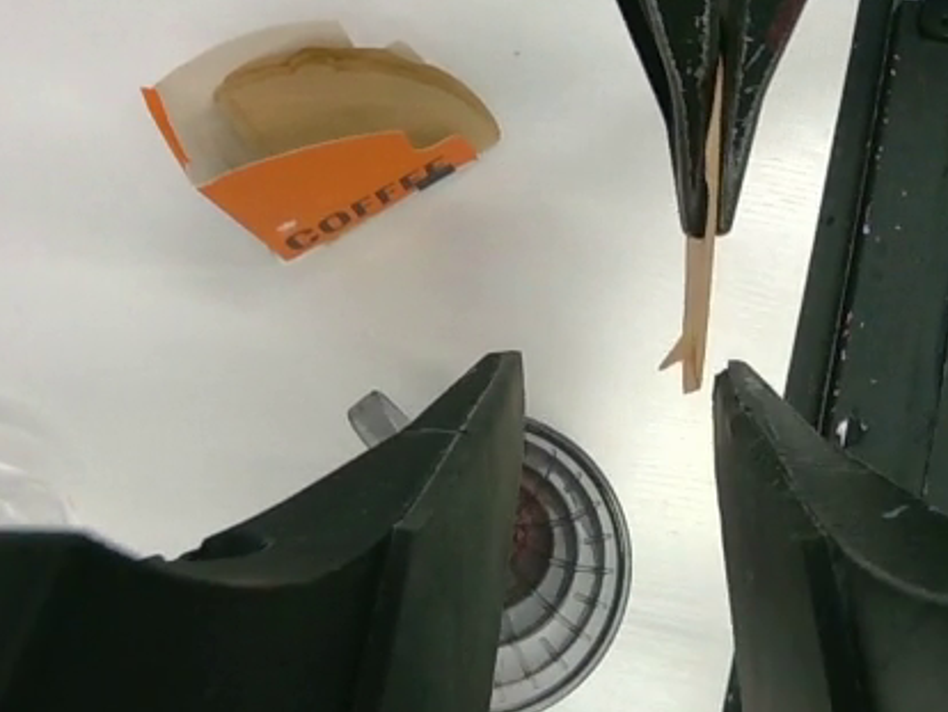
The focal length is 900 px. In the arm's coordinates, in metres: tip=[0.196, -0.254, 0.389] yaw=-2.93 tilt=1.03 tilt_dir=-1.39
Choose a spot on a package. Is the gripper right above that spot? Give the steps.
Package: at (353, 143)
Going straight down, the gripper lands at: (590, 407)
Offset right in the image: about -0.114 m
Offset up in the image: about 0.123 m
Image right, in the arm's axes = (cos(yaw), sin(yaw)) = (cos(-2.93), sin(-2.93)) = (-0.978, -0.210)
Image up, in the arm's axes = (-sin(yaw), cos(yaw)) = (0.210, -0.978)
Move = offset right * image right + offset up * image up = -0.114 * (-0.978, -0.210) + 0.123 * (0.210, -0.978) = (0.137, -0.096) m
New position = tip + move = (0.196, -0.254) + (0.137, -0.096) = (0.333, -0.350) m
Length of the move = sqrt(0.137^2 + (-0.096)^2) = 0.167 m
Lined up (within 0.02 m)? 0.167 >= 0.02, so no
